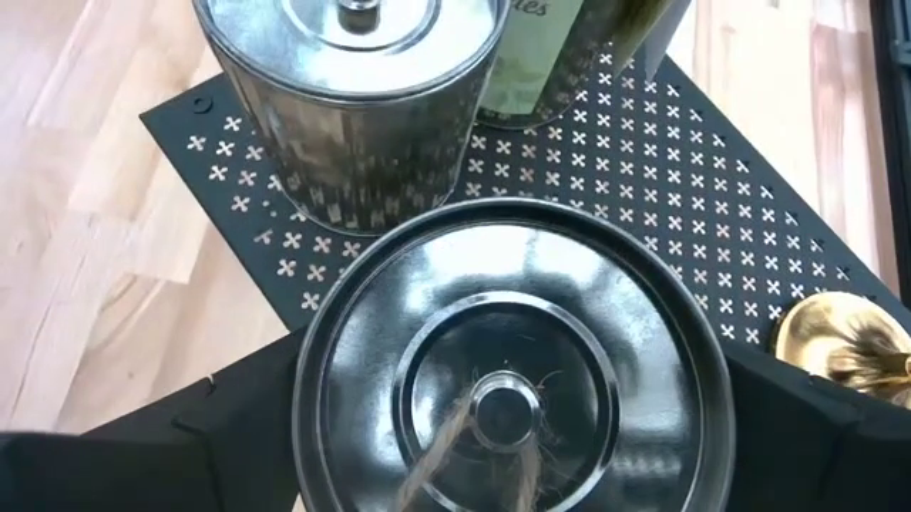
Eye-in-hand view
Straight-line range from the fingertips to the held silver holder at pixel x=513, y=384: 2.5 cm.
